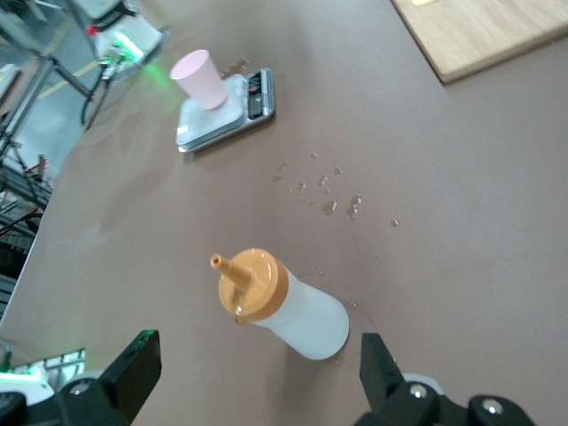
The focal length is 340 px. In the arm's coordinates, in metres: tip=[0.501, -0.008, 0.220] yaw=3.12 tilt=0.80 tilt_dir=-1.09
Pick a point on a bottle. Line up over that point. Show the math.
Bottle: at (261, 292)
Spot straight below the gripper: (375, 382)
Gap right in the picture ≈ -0.037 m
Gap up in the picture ≈ 0.048 m
Picture right, in the arm's axes = (cos(yaw), sin(yaw)) = (cos(3.12), sin(3.12)) = (-1.000, 0.022)
Picture up, in the arm's axes = (-sin(yaw), cos(yaw)) = (-0.022, -1.000)
Move = gap right × picture right + gap up × picture up = -0.037 × (-1.000, 0.022) + 0.048 × (-0.022, -1.000) = (0.036, -0.049) m
Goal = tip + move = (0.501, -0.008) + (0.036, -0.049) = (0.537, -0.057) m
Distance to move = √(0.036² + (-0.049)²) = 0.061 m
Lined up already (within 0.02 m)? 0.061 ≥ 0.02, so no
